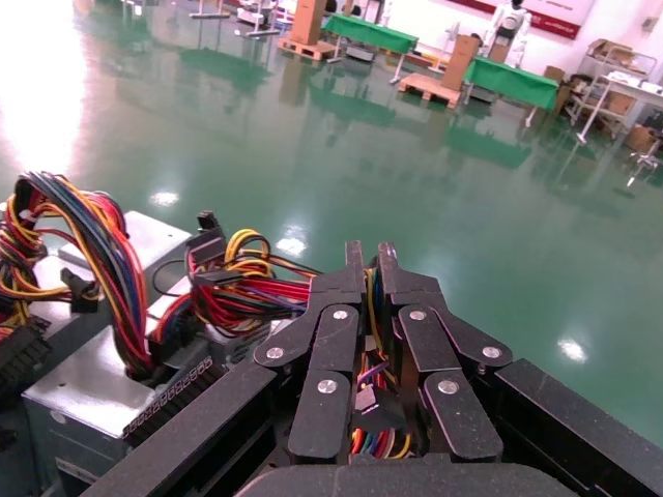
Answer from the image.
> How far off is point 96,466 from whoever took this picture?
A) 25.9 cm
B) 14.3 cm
A
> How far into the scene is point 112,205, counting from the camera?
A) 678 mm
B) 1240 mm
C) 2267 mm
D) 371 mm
D
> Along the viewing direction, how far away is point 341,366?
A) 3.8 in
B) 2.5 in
A
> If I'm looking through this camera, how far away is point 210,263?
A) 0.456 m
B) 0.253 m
B
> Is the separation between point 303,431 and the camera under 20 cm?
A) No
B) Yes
B
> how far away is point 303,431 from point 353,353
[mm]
26 mm
